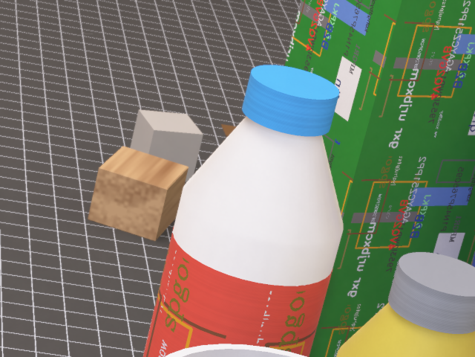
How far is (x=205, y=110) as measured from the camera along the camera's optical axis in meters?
1.032

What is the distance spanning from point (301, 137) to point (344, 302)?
14.9 cm

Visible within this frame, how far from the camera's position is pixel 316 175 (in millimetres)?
614

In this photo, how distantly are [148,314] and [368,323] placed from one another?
204 mm

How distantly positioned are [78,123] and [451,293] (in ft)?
1.414

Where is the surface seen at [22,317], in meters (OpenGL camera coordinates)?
(-0.086, -0.056, -0.750)

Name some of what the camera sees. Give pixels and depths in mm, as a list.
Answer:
- bottle [255, 227]: 605 mm

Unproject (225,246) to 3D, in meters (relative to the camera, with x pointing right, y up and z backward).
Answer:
(-0.004, -0.022, -0.609)

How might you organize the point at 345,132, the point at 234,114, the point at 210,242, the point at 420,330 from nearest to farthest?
the point at 420,330 < the point at 210,242 < the point at 345,132 < the point at 234,114

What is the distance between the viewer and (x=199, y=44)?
1142 mm

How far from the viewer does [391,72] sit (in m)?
0.703

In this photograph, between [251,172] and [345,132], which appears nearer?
[251,172]

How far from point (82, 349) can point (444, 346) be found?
8.12 inches

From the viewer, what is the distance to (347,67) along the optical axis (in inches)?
28.30

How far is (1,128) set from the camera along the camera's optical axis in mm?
936

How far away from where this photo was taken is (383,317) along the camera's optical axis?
583mm

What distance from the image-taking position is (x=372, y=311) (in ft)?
2.469

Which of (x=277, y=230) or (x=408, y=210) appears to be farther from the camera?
(x=408, y=210)
